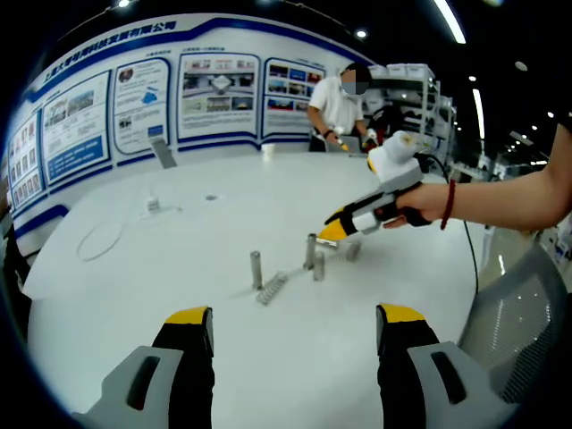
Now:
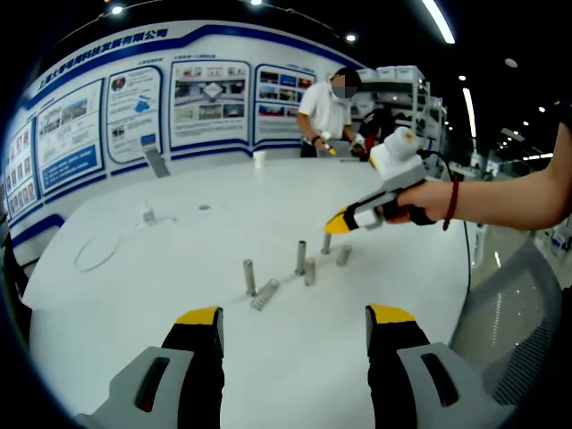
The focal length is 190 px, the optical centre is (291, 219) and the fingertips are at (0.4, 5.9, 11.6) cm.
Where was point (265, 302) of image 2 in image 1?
[271, 296]
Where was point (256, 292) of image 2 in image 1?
[263, 286]
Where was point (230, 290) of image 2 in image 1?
[234, 283]
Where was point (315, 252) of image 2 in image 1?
[323, 246]
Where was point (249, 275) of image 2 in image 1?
[256, 268]
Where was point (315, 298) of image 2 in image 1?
[322, 293]
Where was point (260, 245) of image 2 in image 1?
[268, 237]
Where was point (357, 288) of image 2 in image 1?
[367, 284]
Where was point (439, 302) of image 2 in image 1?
[447, 302]
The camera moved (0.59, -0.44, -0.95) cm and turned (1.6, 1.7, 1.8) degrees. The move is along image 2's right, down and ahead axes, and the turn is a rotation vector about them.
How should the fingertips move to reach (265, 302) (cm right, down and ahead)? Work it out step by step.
Same point in image 1: (271, 296)
Lens distortion: small
Without the rotation = (271, 296) rotated by (-1.6, -1.7, -1.8) degrees = (268, 303)
Parallax in x = 268 − 265 = 3 px, too small to triangulate
Depth ≈ 23.7 cm
Right of the camera ≈ -3.5 cm
Down from the camera ≈ 11.3 cm
From the fingertips = (right, down, depth) − fingertips = (-3.5, 11.3, 23.7) − (0.4, 5.9, 11.6) = (-3.9, 5.4, 12.1) cm
Is that point where the fingertips would close? no
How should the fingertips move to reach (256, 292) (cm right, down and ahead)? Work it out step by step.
Same point in image 1: (263, 286)
Lens distortion: small
Without the rotation = (263, 286) rotated by (-1.6, -1.7, -1.8) degrees = (259, 293)
Parallax in x = 259 − 256 = 3 px, too small to triangulate
Depth ≈ 25.3 cm
Right of the camera ≈ -4.9 cm
Down from the camera ≈ 10.5 cm
From the fingertips = (right, down, depth) − fingertips = (-4.9, 10.5, 25.3) − (0.4, 5.9, 11.6) = (-5.3, 4.6, 13.7) cm
Is that point where the fingertips would close? no
